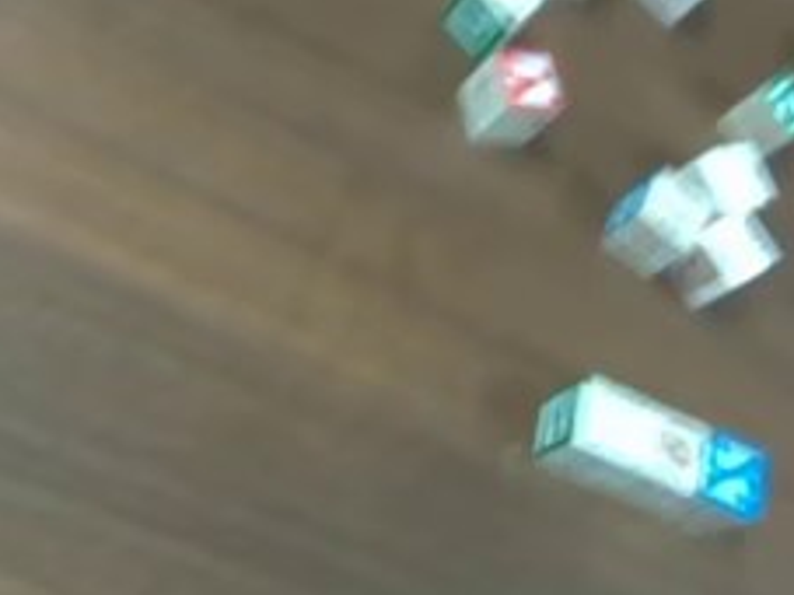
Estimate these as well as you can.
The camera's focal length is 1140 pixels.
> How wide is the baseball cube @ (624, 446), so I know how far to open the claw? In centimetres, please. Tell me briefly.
The baseball cube @ (624, 446) measures 4.2 cm across.
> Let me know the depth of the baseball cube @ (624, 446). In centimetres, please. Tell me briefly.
The distance between the lens and the baseball cube @ (624, 446) is 44.7 cm.
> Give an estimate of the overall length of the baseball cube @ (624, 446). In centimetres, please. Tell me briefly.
The actual length of the baseball cube @ (624, 446) is close to 9.9 cm.
